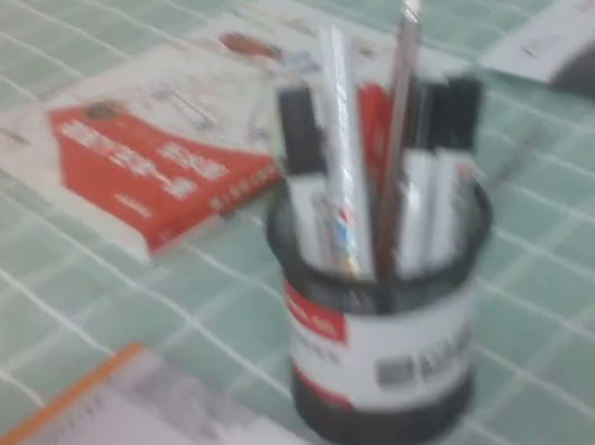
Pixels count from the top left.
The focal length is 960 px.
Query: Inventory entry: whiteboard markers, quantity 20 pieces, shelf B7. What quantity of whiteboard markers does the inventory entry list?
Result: 20 pieces
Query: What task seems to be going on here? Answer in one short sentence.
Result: It can't be told for sure, but the camera may be approaching the cup of pens to pick one out or put one in.
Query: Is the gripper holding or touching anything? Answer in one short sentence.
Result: No gripper is visible in the photo, so nothing can be seen being held or touched.
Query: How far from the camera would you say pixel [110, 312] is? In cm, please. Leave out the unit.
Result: 48.8
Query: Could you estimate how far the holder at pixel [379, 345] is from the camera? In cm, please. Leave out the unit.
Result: 36.8
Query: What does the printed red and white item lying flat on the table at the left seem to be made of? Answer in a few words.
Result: Paper or thin card
